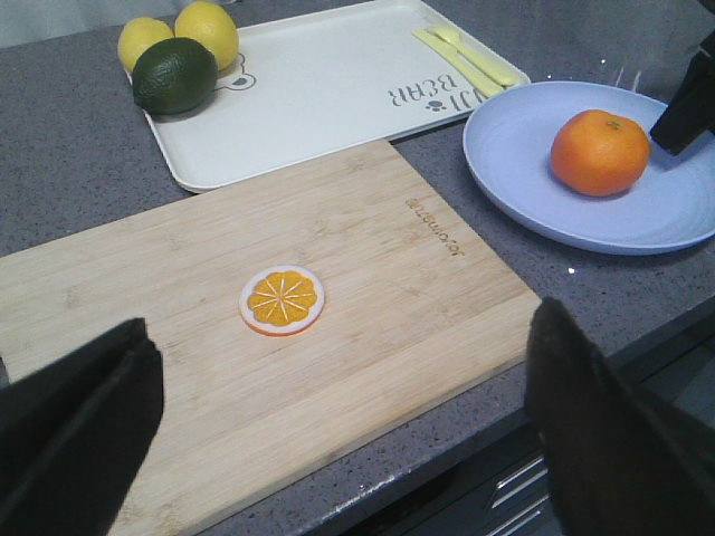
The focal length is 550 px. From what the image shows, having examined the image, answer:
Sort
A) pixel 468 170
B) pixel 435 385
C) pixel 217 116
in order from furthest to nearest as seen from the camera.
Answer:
pixel 217 116 → pixel 468 170 → pixel 435 385

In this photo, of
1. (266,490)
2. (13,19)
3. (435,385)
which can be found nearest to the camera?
(266,490)

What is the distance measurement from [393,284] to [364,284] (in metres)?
0.020

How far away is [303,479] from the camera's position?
301mm

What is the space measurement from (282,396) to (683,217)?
343 millimetres

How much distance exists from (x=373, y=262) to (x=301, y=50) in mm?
351

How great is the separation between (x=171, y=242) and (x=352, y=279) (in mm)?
138

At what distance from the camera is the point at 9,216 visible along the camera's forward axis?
0.444 m

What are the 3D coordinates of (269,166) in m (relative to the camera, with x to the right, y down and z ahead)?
(-0.079, -0.068, 0.490)

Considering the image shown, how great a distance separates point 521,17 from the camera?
70.5 cm

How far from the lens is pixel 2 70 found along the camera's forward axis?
0.602 m

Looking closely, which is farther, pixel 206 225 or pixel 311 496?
pixel 206 225

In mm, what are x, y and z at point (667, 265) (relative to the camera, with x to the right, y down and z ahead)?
(230, 16, 412)

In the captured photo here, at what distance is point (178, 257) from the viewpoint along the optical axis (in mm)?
395

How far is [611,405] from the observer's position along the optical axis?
0.259 feet

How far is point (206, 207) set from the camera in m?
0.433

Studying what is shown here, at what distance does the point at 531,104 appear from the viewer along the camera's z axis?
535 mm

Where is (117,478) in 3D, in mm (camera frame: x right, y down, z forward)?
(-38, 37, 86)

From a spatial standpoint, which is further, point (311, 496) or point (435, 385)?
point (435, 385)

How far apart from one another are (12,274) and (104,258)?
0.059m

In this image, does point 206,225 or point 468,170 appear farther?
point 468,170

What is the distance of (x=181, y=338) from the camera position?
34.8 cm

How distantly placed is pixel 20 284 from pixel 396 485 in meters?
0.281
